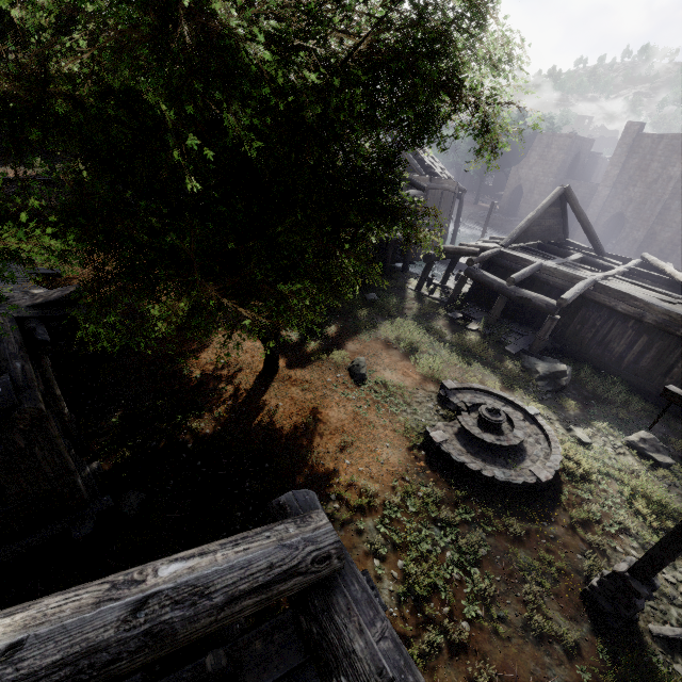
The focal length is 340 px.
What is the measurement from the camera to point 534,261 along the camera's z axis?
1641 centimetres

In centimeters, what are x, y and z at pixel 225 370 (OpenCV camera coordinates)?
(-382, 97, 1127)

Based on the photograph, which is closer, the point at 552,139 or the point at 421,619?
the point at 421,619

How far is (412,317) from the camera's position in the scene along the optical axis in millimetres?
16891

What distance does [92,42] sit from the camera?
911 cm

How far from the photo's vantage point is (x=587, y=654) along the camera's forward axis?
630 cm

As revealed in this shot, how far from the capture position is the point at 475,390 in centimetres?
1209

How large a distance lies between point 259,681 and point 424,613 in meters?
4.15

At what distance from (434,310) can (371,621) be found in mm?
16063

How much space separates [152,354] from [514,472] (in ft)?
38.0

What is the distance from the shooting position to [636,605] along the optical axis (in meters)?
6.30

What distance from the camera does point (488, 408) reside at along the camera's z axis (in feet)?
34.0

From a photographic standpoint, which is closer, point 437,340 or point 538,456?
point 538,456

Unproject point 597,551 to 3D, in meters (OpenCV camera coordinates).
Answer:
(6.05, 4.97, 8.05)

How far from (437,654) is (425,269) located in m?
16.2

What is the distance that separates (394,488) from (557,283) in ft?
42.0

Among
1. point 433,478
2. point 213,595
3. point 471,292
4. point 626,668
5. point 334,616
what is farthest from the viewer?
point 471,292

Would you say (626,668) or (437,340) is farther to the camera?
(437,340)

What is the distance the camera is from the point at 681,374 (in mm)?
13109

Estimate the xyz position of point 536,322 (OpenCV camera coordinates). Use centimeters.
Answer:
(962, -92, 1678)

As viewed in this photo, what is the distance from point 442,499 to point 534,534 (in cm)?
221

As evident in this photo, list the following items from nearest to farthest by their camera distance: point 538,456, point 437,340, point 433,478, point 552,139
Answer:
point 433,478 → point 538,456 → point 437,340 → point 552,139

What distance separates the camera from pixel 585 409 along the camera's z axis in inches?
504
